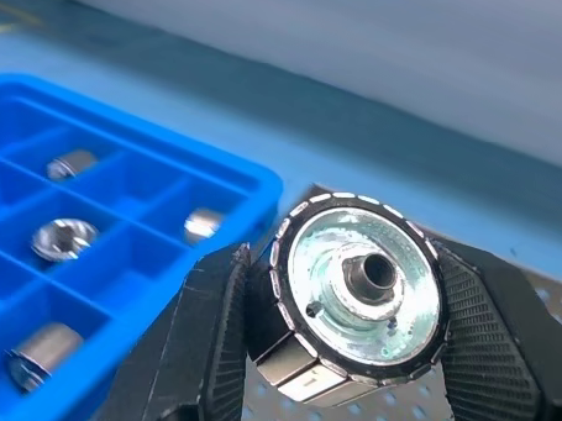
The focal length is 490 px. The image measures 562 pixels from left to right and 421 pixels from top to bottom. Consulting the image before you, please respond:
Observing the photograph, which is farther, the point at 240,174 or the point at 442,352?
the point at 240,174

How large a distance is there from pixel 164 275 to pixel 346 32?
405mm

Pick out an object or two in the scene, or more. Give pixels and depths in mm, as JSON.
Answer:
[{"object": "roller", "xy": [358, 296], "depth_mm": 83}]

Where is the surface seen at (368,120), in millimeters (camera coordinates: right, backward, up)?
(95, -530, 98)

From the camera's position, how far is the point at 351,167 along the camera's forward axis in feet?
1.480

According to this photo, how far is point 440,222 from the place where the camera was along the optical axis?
0.405 metres

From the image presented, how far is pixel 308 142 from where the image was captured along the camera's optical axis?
472mm

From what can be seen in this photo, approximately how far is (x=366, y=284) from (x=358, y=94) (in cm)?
51.1

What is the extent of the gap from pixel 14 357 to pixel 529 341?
0.718 ft

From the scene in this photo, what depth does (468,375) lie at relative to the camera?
76 mm

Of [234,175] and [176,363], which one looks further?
[234,175]

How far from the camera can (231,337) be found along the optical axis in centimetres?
7.2

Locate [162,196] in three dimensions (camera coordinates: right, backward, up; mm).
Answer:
(-72, -296, 8)

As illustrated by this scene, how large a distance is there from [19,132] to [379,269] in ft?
1.152

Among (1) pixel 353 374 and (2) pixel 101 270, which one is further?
(2) pixel 101 270

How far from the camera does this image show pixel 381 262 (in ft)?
0.282

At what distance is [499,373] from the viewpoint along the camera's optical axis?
6.6 cm

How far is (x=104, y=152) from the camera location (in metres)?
0.333
